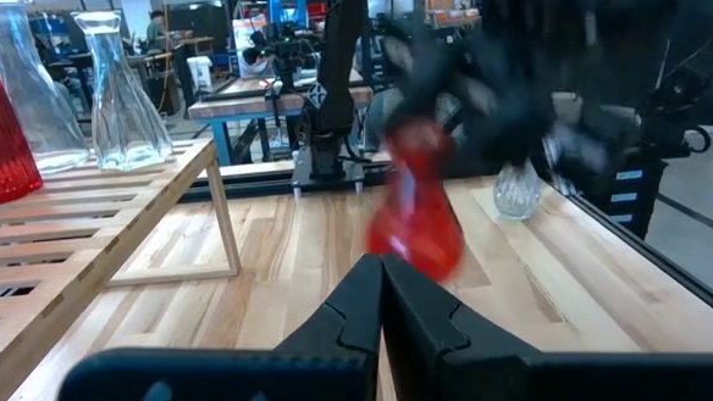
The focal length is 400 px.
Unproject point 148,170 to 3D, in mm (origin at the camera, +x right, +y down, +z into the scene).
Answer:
(-182, -27, 341)

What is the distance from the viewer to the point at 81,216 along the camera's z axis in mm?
260

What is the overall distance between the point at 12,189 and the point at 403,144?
0.296 m

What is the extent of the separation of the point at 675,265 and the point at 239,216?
57.4cm

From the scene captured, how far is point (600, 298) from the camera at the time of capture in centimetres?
39.6

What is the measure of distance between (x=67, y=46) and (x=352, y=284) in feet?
20.492

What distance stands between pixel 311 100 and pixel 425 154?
17.20 inches

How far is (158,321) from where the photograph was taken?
1.355 feet

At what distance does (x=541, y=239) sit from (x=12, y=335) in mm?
512

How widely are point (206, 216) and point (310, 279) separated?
0.270 metres

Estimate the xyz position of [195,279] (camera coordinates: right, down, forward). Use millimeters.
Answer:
(-197, 98, 480)

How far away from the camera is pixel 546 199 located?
0.606 m

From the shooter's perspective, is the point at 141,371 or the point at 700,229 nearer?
the point at 141,371

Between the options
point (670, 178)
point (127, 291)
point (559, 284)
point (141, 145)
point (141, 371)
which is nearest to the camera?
point (141, 371)

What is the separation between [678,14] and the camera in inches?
9.05

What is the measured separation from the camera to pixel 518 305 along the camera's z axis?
0.395 m

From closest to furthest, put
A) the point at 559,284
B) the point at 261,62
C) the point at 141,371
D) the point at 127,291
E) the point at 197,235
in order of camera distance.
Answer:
the point at 141,371 → the point at 559,284 → the point at 127,291 → the point at 197,235 → the point at 261,62

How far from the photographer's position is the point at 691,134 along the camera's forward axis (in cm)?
70.8

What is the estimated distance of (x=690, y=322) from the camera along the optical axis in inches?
14.12

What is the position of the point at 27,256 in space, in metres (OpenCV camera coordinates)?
(-0.185, 0.032, 0.215)

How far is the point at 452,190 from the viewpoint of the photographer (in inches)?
26.03

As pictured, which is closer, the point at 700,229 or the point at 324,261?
the point at 324,261

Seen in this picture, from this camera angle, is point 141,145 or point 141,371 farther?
point 141,145
